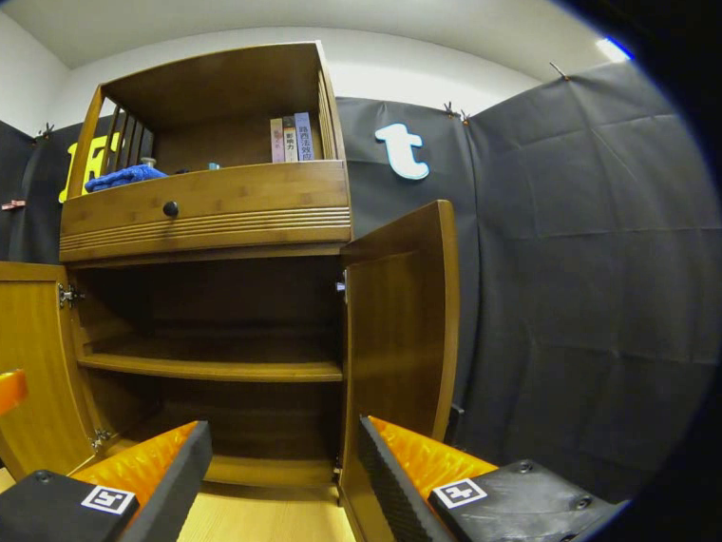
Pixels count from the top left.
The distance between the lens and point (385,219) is 1059 millimeters.
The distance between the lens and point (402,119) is 1120 millimeters.
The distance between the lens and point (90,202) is 381 millimeters.
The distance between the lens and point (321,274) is 823 millimeters.
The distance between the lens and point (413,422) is 224 millimeters.
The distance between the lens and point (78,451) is 296 millimeters.
